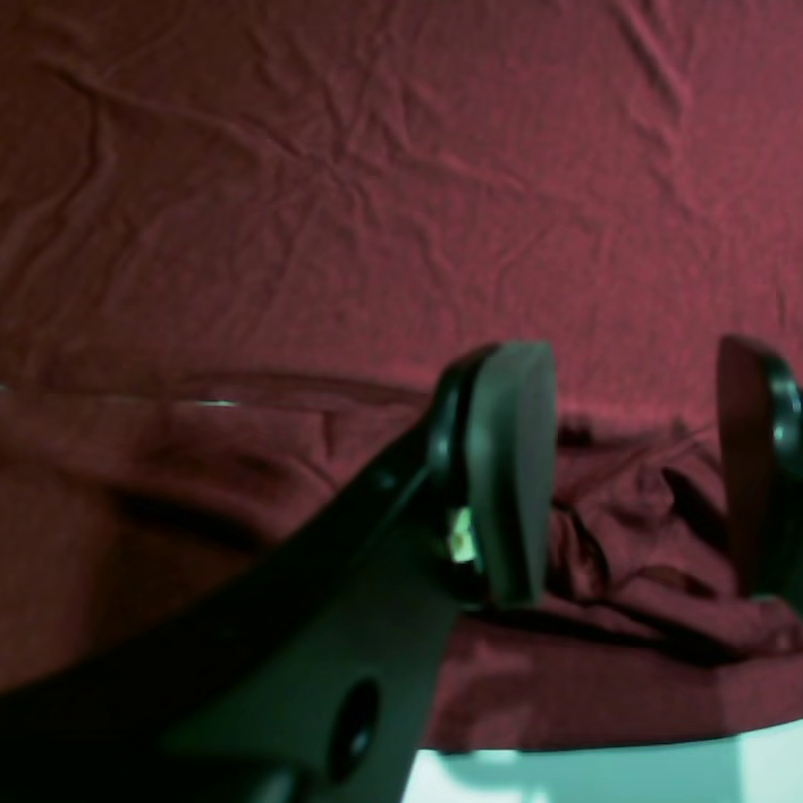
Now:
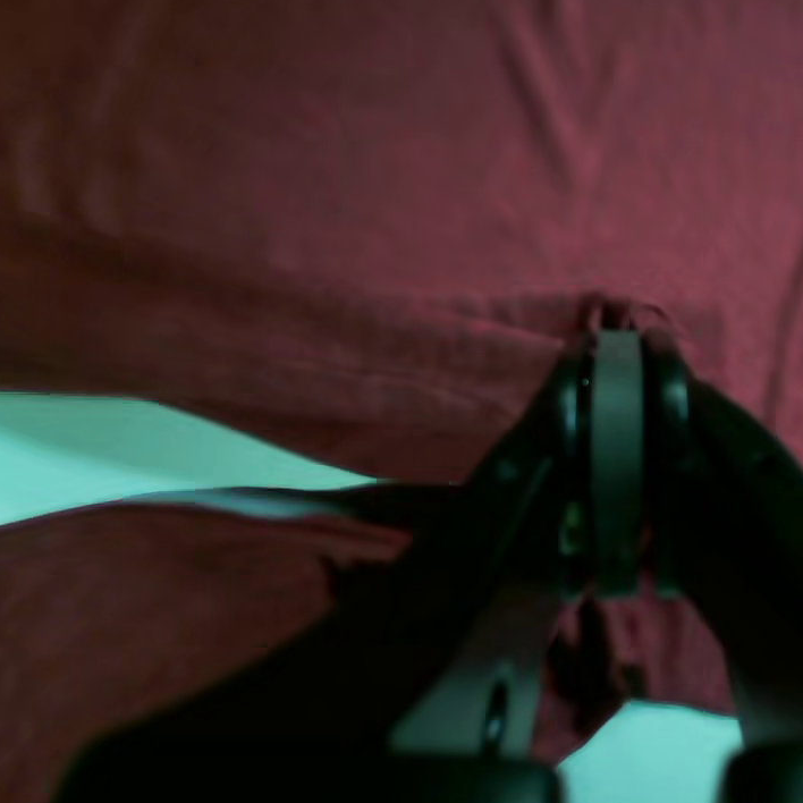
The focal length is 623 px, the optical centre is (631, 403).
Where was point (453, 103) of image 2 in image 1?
[601, 63]
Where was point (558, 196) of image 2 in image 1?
[671, 113]
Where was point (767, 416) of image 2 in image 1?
out of view
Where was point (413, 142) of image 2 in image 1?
[580, 85]
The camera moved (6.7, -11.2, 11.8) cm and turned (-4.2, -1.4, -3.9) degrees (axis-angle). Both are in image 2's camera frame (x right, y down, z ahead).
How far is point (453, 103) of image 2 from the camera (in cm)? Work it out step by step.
Same point in image 1: (601, 63)
Lens distortion: small
Corrected for the turn = (601, 63) rotated by (4.2, 1.4, 3.9) degrees = (641, 1)
Parallax in x = 641 - 453 = 188 px
Pixels from centre = 641 - 631 = 10 px
Depth = (focal length · move right - pixels from centre · move ahead) / parallax = (623 · 6.7 - 10 · 11.8) / 188 = (4174.1 - 118) / 188 = 4056.1 / 188 = 21.6 cm
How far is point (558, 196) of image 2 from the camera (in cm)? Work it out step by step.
Same point in image 1: (671, 113)
Lens distortion: small
Corrected for the turn = (671, 113) rotated by (4.2, 1.4, 3.9) degrees = (710, 59)
Parallax in x = 710 - 558 = 152 px
Pixels from centre = 710 - 631 = 79 px
Depth = (focal length · move right - pixels from centre · move ahead) / parallax = (623 · 6.7 - 79 · 11.8) / 152 = (4174.1 - 932.2) / 152 = 3241.9 / 152 = 21.3 cm
